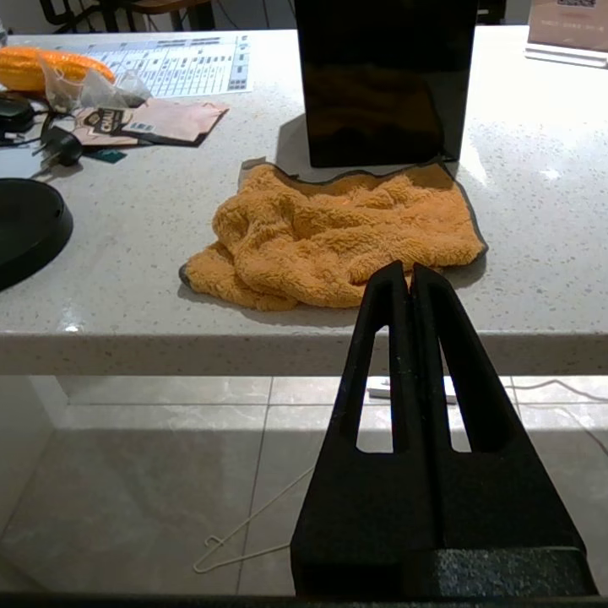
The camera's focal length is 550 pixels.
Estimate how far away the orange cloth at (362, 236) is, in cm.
38.6
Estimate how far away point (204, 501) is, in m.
1.308
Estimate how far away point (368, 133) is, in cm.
46.9
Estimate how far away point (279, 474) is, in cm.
135.3
